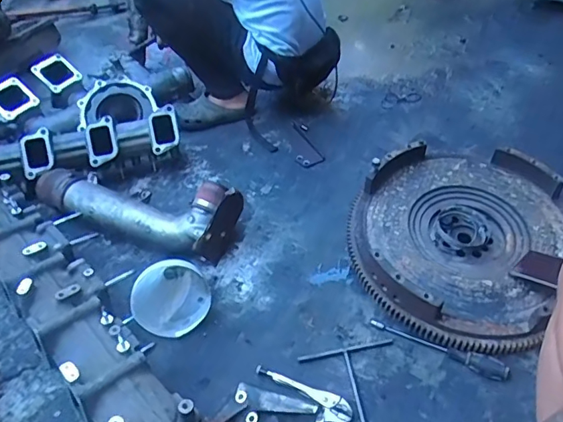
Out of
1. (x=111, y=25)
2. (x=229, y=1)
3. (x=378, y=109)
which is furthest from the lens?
(x=111, y=25)

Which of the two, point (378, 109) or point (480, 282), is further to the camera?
point (378, 109)

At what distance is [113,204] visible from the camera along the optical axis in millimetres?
1076

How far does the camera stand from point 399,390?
0.85m

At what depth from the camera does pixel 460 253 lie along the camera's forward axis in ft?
3.16

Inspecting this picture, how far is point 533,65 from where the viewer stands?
1.45m

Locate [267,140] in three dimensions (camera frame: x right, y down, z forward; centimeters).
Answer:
(-3.8, -19.3, 131.7)

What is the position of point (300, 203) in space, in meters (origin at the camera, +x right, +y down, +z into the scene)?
(0.048, -0.019, 1.174)

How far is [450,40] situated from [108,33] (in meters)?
1.18

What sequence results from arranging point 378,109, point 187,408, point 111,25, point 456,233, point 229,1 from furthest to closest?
point 111,25
point 378,109
point 229,1
point 456,233
point 187,408

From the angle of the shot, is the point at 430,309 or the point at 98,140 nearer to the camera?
the point at 430,309

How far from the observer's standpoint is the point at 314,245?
1094 mm

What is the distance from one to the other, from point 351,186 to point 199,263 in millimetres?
404

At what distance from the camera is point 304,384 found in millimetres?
875

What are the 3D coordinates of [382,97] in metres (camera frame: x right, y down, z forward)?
(0.298, -0.333, 1.395)

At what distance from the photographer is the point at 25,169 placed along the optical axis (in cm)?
115.0

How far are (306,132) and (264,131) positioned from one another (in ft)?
0.40

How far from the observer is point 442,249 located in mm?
970

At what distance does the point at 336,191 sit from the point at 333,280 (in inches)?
9.82

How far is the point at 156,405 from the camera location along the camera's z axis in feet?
2.56

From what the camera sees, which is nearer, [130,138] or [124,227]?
[124,227]

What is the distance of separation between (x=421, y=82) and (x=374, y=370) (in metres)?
0.90

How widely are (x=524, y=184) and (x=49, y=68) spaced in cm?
126.4
